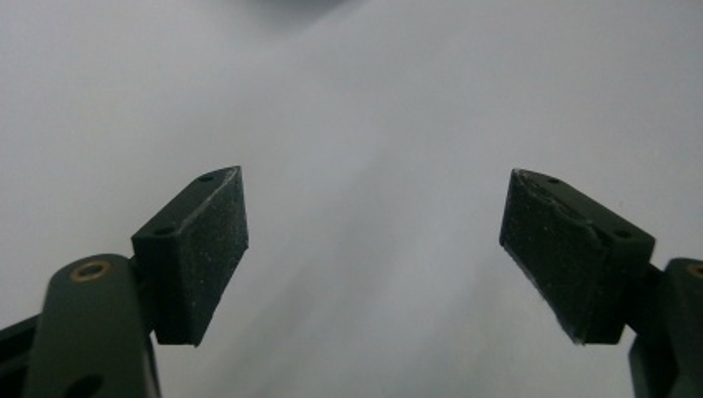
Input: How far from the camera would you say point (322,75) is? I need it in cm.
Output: approximately 20.8 centimetres
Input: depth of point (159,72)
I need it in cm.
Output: approximately 20.2 centimetres
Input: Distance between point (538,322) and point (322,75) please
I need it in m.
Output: approximately 0.169 metres
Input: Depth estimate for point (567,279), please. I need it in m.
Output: approximately 0.080 metres
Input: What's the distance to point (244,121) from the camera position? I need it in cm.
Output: approximately 19.2 centimetres
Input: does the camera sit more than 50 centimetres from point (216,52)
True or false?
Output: false
